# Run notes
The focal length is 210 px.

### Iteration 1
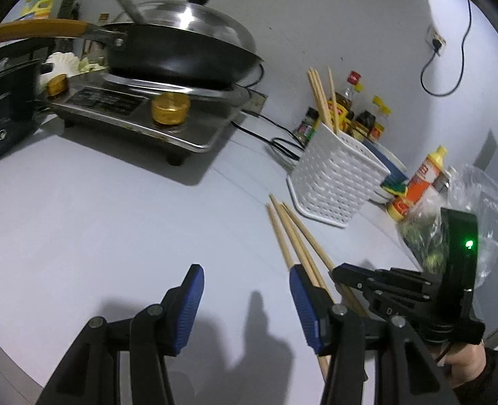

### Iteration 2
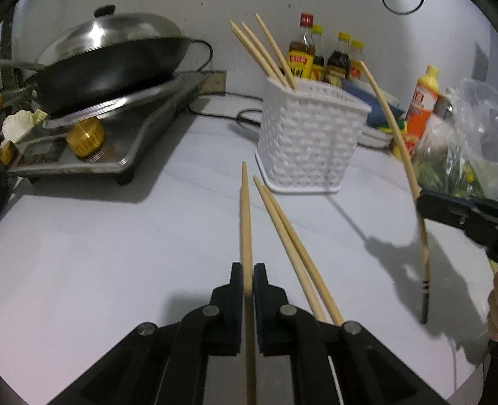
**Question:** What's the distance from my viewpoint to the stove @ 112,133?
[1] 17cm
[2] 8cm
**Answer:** 1

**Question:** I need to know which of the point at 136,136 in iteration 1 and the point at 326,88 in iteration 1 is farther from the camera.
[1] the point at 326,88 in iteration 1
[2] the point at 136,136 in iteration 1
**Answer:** 1

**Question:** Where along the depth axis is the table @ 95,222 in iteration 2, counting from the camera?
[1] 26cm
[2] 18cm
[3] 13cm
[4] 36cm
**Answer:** 2

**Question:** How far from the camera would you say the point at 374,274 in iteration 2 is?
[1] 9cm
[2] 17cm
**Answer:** 2

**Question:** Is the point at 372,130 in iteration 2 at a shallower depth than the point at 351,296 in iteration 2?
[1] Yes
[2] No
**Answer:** 2

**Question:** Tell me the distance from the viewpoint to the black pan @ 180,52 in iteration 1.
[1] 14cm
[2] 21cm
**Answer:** 2

